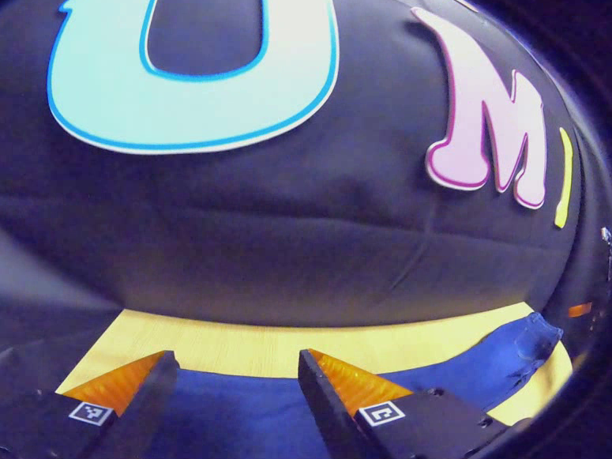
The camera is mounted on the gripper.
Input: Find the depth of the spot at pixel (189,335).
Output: 374 millimetres
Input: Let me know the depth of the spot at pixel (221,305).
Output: 349 millimetres
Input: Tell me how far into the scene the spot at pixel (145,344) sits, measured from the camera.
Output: 327 millimetres
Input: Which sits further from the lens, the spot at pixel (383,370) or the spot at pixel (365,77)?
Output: the spot at pixel (383,370)
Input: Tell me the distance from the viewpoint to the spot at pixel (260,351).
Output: 376 millimetres
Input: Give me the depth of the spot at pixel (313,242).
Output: 283 millimetres
